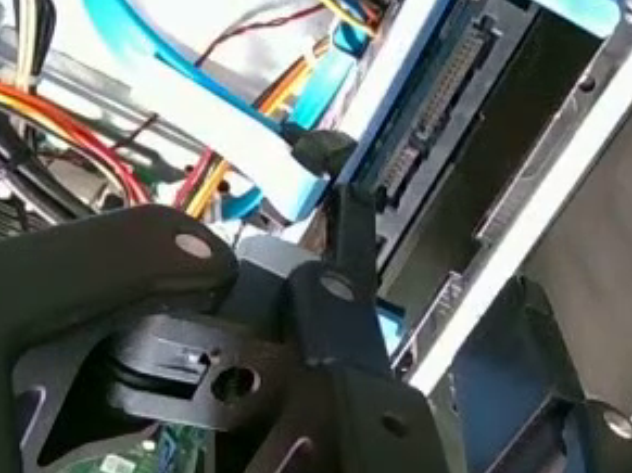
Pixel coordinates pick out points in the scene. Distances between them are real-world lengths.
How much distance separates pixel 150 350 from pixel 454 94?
82 mm

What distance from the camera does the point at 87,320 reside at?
0.298 feet

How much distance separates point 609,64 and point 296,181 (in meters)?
0.06

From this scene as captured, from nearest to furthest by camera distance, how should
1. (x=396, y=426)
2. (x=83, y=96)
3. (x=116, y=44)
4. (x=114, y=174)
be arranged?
1. (x=396, y=426)
2. (x=116, y=44)
3. (x=114, y=174)
4. (x=83, y=96)

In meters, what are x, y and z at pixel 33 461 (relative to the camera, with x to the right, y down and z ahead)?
(-0.031, 0.024, 0.093)

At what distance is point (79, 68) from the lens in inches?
12.48

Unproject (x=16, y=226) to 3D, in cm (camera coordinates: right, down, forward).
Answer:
(-10.8, -0.3, 31.9)

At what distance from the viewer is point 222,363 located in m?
0.11

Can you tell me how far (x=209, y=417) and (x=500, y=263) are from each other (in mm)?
81

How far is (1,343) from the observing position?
0.265 ft

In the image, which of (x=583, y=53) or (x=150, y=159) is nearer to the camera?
(x=583, y=53)

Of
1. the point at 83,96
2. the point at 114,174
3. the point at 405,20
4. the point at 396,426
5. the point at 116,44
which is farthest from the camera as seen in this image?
the point at 83,96

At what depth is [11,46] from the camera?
0.31m

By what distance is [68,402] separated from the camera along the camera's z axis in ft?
0.33

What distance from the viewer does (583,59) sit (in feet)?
0.51

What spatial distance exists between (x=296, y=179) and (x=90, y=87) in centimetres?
20.4

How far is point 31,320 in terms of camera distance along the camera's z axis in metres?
0.09

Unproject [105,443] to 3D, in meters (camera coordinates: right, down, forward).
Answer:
(-0.025, 0.025, 0.103)

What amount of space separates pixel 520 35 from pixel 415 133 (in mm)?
25

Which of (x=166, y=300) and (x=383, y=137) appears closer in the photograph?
(x=166, y=300)

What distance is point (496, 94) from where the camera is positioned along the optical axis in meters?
0.16

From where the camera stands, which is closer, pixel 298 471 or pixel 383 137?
pixel 298 471

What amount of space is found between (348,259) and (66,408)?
0.05 meters
